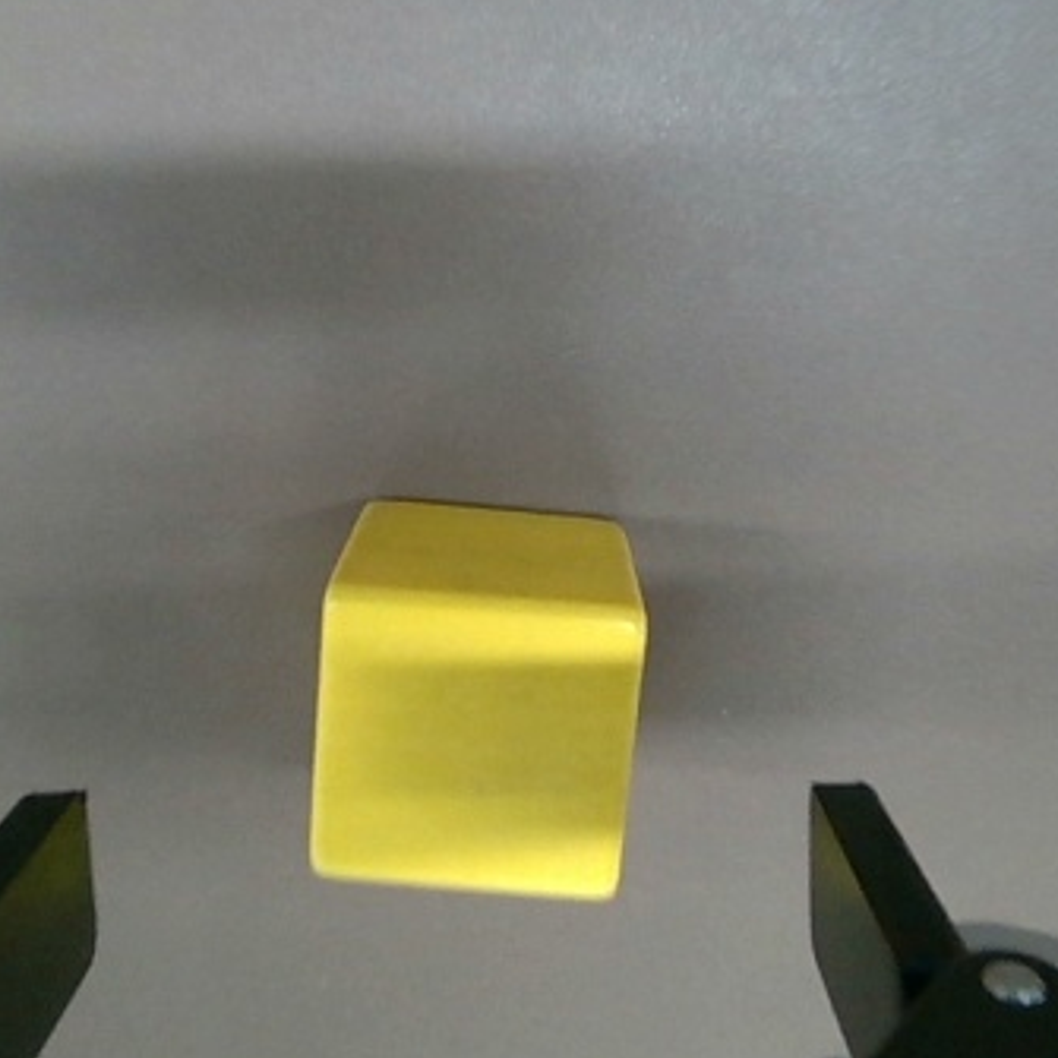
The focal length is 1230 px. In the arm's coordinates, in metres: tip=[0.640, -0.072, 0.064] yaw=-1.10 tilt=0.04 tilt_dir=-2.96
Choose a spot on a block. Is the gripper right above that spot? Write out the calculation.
Block: at (478, 705)
Going straight down, the gripper lands at: (463, 714)
Offset right in the image ≈ 0.002 m
Offset up in the image ≈ 0.001 m
Image right, in the arm's axes = (cos(yaw), sin(yaw)) = (cos(-1.10), sin(-1.10)) = (0.454, -0.891)
Image up, in the arm's axes = (-sin(yaw), cos(yaw)) = (0.891, 0.454)
Move = offset right × image right + offset up × image up = 0.002 × (0.454, -0.891) + 0.001 × (0.891, 0.454) = (0.002, -0.001) m
New position = tip + move = (0.640, -0.072) + (0.002, -0.001) = (0.642, -0.073) m
Length of the move = √(0.002² + (-0.001)²) = 0.002 m
Lined up (within 0.02 m)? 0.002 < 0.02, so yes
